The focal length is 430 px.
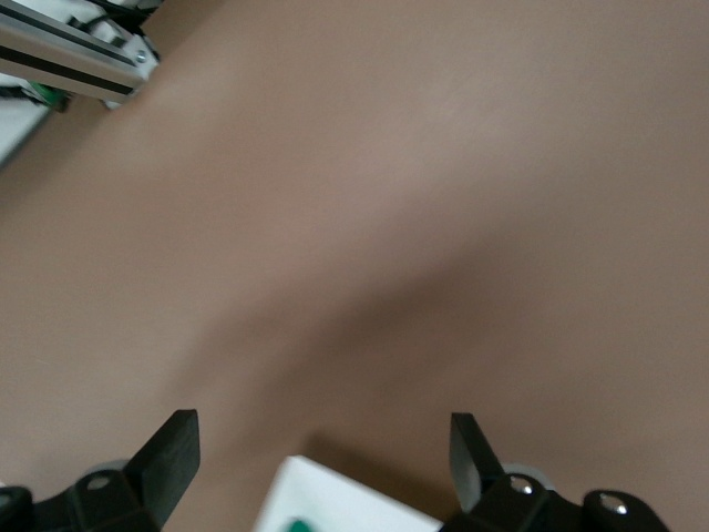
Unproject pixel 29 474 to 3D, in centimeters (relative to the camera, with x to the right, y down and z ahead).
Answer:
(-42.9, 27.1, 55.7)

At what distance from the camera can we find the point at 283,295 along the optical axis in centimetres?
45.8

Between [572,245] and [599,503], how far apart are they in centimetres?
34.8

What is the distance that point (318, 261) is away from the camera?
0.444 meters

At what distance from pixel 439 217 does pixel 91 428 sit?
1.616 ft

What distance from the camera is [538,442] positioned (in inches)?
17.49

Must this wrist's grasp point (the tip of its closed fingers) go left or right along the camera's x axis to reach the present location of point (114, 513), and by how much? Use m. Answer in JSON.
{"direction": "left", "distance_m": 0.044}

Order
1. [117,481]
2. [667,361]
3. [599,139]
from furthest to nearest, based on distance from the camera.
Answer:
1. [667,361]
2. [599,139]
3. [117,481]

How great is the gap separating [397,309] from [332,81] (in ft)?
0.763

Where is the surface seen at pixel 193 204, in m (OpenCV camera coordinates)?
(-0.174, -0.067, 0.453)

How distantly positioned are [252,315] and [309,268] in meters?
0.085

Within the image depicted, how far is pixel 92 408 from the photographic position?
52.2 cm

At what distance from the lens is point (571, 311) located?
414 millimetres

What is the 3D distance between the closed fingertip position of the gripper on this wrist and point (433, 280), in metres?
0.284

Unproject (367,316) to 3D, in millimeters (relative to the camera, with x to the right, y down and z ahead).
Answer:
(10, 51, 447)

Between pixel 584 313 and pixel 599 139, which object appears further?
pixel 584 313

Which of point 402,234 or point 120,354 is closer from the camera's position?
point 402,234

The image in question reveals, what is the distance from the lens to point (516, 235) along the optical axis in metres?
0.408

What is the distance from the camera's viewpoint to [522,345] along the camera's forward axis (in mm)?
428

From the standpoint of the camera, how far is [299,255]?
44.6cm

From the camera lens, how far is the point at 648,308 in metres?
0.402

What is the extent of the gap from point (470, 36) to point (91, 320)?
509 mm

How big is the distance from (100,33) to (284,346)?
0.352 metres

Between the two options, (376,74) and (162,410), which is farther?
(162,410)

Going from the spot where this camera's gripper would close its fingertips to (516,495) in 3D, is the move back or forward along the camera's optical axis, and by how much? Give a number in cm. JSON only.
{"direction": "back", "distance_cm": 6.3}

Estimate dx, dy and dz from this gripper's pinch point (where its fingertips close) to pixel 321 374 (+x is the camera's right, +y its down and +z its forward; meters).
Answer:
(-0.028, 0.056, 0.304)

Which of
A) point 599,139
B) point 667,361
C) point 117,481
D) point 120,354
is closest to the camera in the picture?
point 117,481
